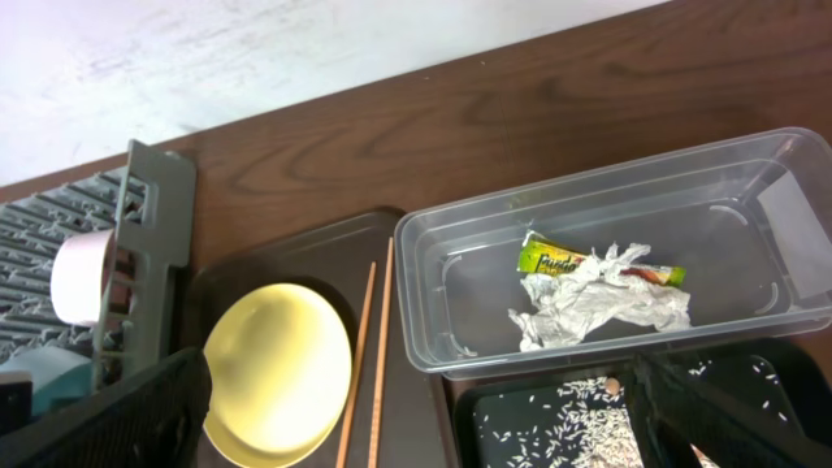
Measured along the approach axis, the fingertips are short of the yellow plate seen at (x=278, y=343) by 0.30 meters.
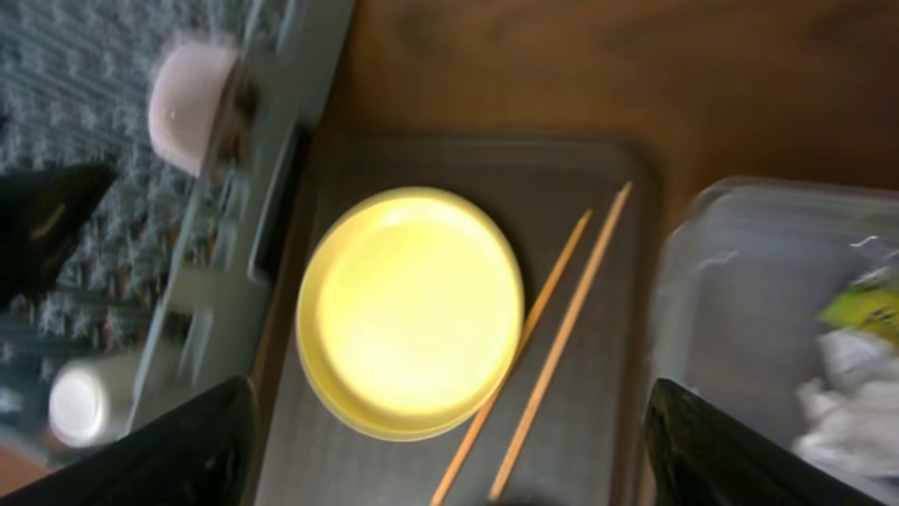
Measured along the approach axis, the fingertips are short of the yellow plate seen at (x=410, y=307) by 0.24 meters.
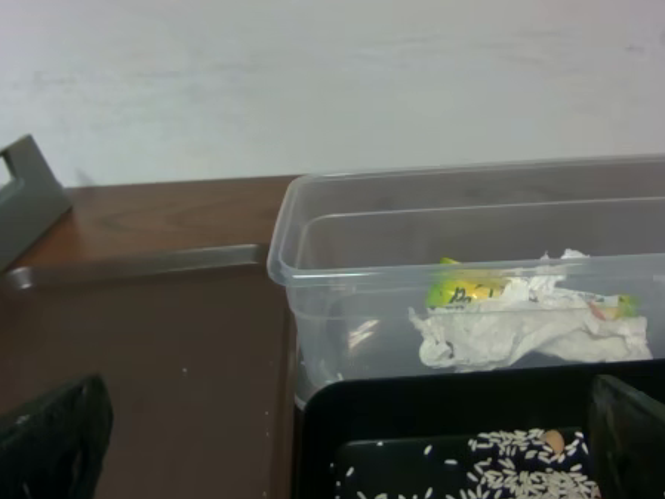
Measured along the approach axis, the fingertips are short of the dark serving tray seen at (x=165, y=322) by 0.25 meters.
